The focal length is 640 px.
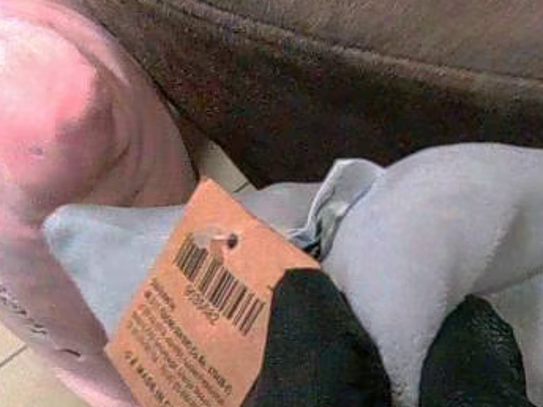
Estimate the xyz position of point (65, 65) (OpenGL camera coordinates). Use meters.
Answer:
(-0.074, 0.049, -0.245)

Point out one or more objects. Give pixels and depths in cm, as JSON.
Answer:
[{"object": "brown paper tag", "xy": [199, 316], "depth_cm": 11.8}]

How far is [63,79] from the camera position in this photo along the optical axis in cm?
24.2

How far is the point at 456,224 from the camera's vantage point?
0.089 meters

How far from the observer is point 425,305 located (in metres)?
0.076

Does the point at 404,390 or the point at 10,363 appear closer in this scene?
the point at 404,390

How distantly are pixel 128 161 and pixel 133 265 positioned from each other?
12.8cm

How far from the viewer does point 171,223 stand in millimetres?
142

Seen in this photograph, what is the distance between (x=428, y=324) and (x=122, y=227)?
0.315 feet

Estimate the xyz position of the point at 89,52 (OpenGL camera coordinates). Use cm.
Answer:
(-7.0, 5.7, -26.0)

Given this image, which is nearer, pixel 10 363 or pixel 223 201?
pixel 223 201

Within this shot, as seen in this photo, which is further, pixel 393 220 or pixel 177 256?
pixel 177 256

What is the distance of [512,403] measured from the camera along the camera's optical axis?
0.062 meters

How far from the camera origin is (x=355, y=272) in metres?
0.088

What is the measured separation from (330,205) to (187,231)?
0.113ft

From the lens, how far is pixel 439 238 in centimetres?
8.6

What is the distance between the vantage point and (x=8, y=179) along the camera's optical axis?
244 millimetres
